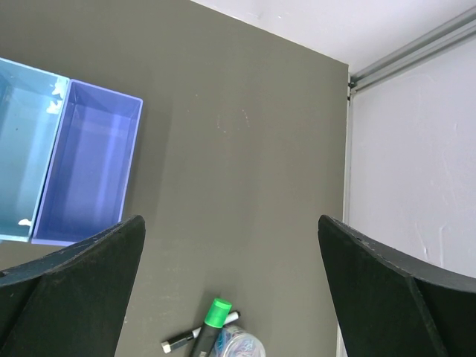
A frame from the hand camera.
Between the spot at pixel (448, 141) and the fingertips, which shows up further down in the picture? the fingertips
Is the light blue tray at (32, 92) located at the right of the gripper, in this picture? no
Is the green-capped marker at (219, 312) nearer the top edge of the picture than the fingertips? no
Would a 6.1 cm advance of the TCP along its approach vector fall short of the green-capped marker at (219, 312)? no
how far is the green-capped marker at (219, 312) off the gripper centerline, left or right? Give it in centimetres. 2.1 cm left
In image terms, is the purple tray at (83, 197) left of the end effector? yes
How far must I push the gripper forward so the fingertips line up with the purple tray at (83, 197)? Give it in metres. 0.132 m
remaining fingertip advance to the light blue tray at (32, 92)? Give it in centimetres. 22.0 cm
